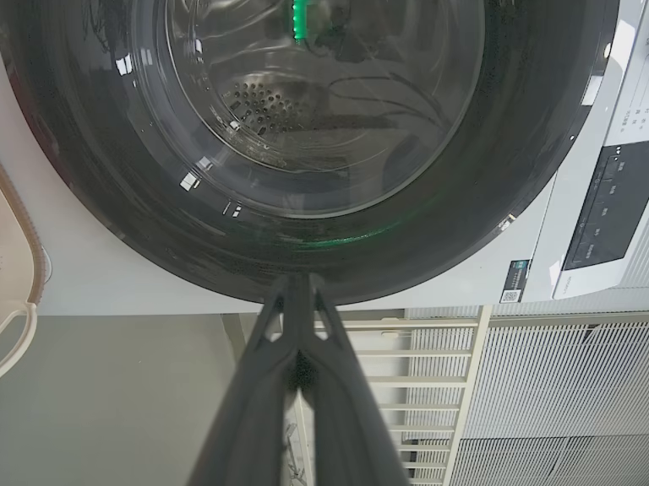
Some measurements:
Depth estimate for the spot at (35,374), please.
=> 0.607 metres
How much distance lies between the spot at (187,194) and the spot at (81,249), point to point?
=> 0.157 metres
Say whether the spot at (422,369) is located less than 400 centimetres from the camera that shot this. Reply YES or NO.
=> YES
